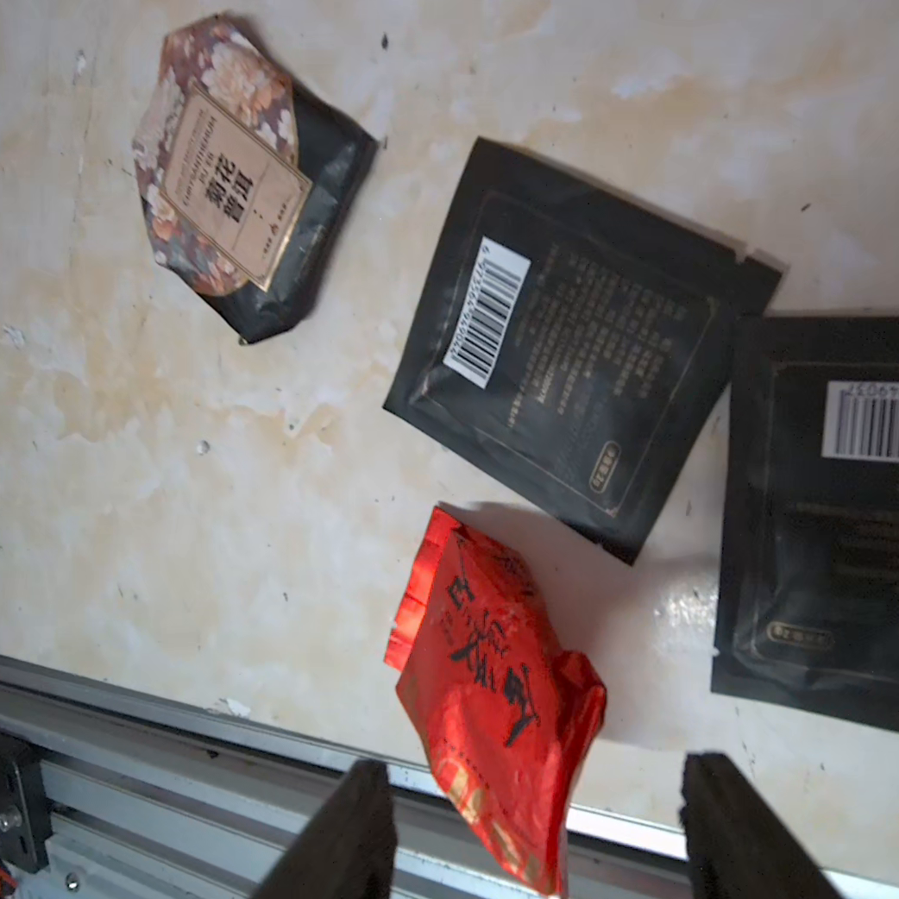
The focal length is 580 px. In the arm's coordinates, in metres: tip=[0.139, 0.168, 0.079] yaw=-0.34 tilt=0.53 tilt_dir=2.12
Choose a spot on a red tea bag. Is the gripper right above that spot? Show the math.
Red tea bag: at (497, 681)
Spot straight below the gripper: (599, 704)
Error right in the image ≈ -0.027 m
Error up in the image ≈ -0.003 m
Image right, in the arm's axes = (cos(yaw), sin(yaw)) = (cos(-0.34), sin(-0.34)) = (0.943, -0.333)
Image up, in the arm's axes = (-sin(yaw), cos(yaw)) = (0.333, 0.943)
Move = error right * image right + error up * image up = -0.027 * (0.943, -0.333) + (-0.003) * (0.333, 0.943) = (-0.026, 0.006) m
Target = tip + move = (0.139, 0.168) + (-0.026, 0.006) = (0.113, 0.174) m
Length of the move = sqrt((-0.026)^2 + 0.006^2) = 0.027 m
Lined up (within 0.02 m)? 0.027 >= 0.02, so no
